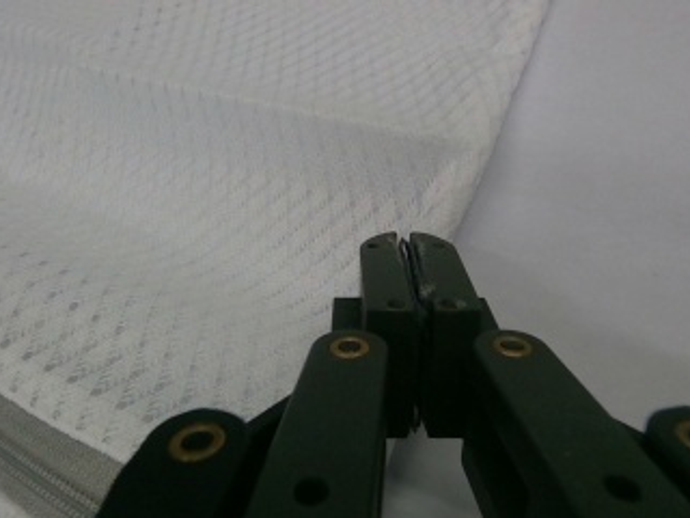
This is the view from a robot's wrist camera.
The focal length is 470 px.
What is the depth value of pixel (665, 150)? around 4.7 inches
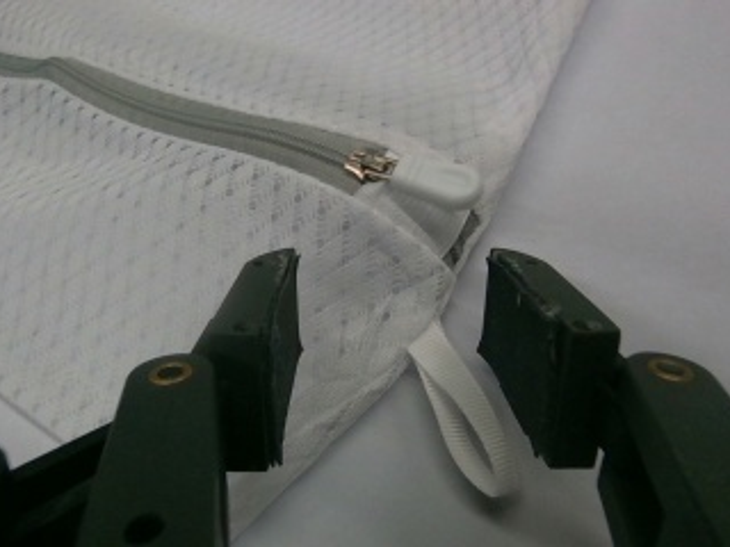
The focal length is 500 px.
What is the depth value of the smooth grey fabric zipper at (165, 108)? around 6.5 inches
